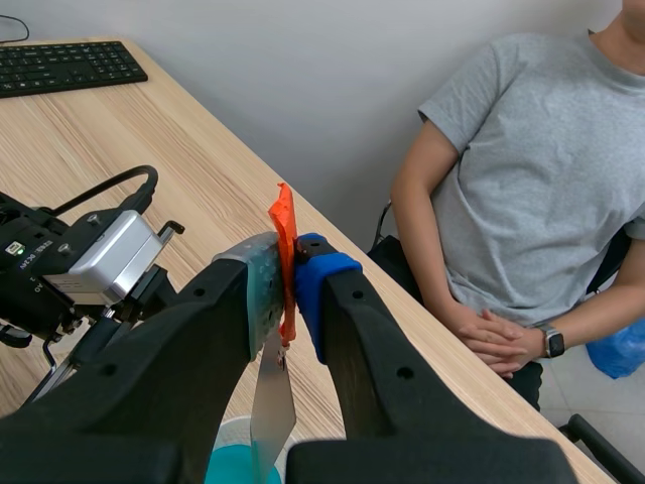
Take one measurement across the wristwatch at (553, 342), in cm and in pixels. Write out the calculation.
Real size ≈ 5.8 cm
Edges: (550, 325), (557, 356)
Size in pixels = √((557 - 550)² + (356 - 325)²) = 32 px
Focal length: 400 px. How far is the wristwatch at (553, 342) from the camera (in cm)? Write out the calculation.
Distance = focal length × real size / size in pixels = 400 × 5.8 / 32 = 72.5 cm
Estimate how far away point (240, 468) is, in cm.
33.8
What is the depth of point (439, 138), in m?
0.792
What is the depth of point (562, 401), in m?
1.493
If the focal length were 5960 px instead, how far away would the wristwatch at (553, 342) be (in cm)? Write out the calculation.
Distance = focal length × real size / size in pixels = 5960 × 5.8 / 32 = 1080.2 cm
